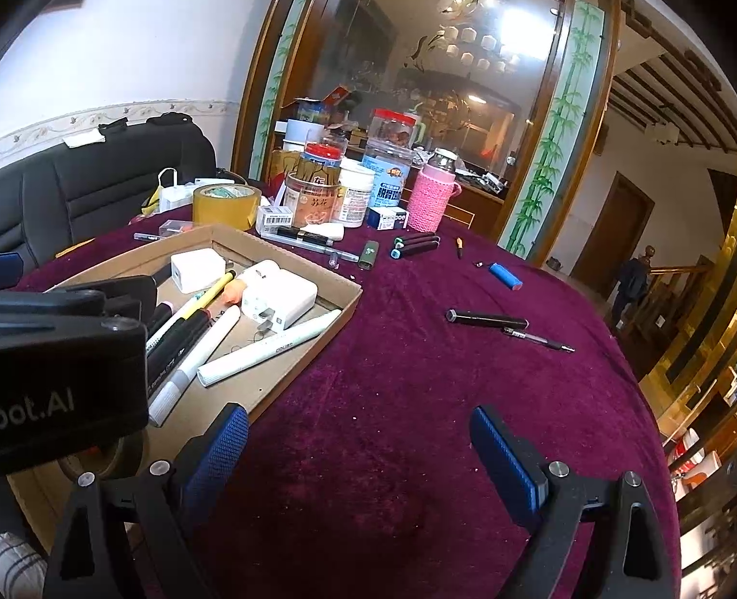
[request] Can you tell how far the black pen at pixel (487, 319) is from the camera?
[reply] 36.4 cm
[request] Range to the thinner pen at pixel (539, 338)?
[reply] 37.8 cm
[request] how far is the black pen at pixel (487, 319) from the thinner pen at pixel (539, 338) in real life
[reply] 10.0 cm
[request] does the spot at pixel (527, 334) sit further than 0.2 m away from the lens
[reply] yes
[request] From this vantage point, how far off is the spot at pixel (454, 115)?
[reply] 122.2 cm
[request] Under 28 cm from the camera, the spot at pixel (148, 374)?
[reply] yes
